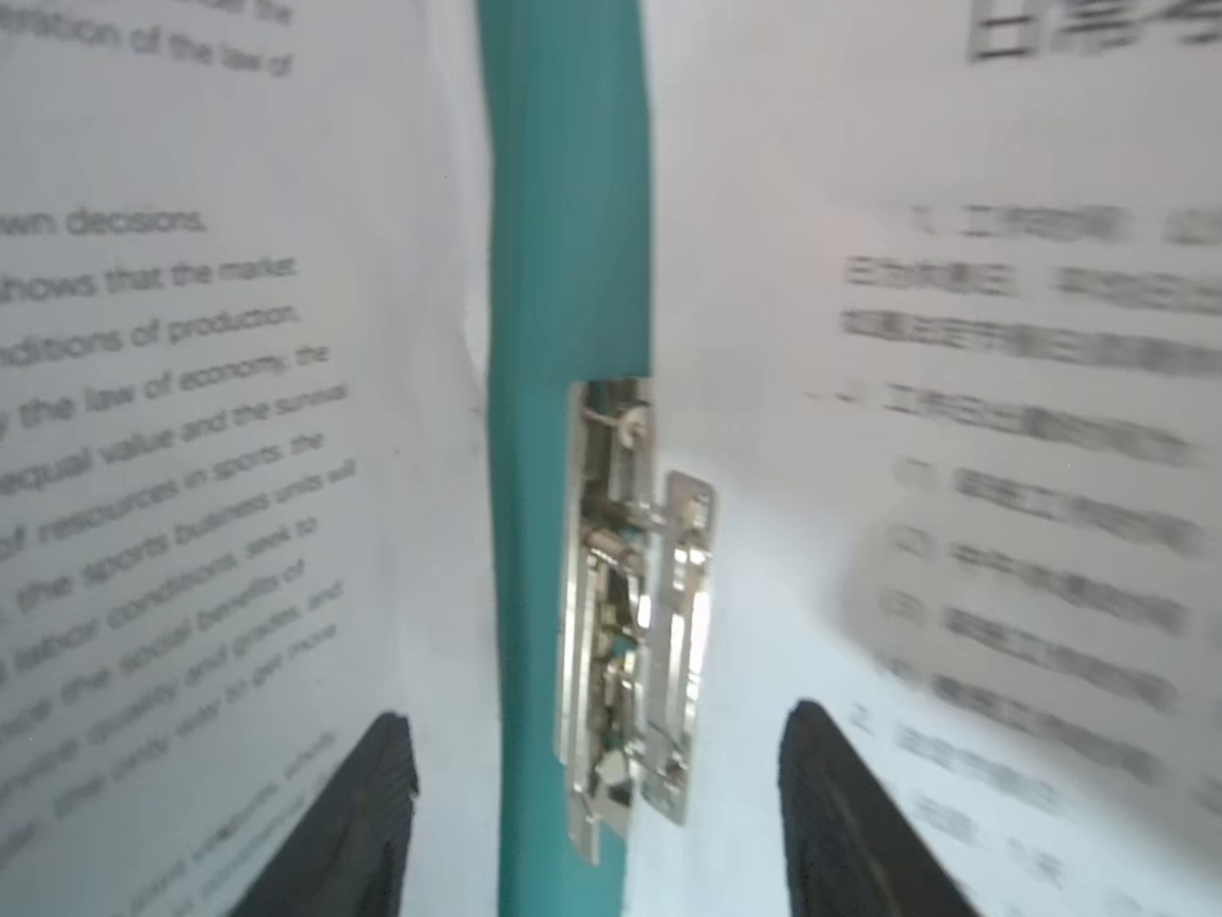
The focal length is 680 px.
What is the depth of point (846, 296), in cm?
10.3
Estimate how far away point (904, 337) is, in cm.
9.9
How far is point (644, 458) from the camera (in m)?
0.133
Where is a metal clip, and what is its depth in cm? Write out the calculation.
Position in the image: (639, 547)
Endpoints: (621, 835), (647, 382)
Span in the image = sqrt((647 - 621)^2 + (835 - 382)^2) = 454 px
True span ≈ 9.7 cm
Distance from the camera = focal length * true span / span in the image = 680 * 9.7 / 454 = 14.5 cm
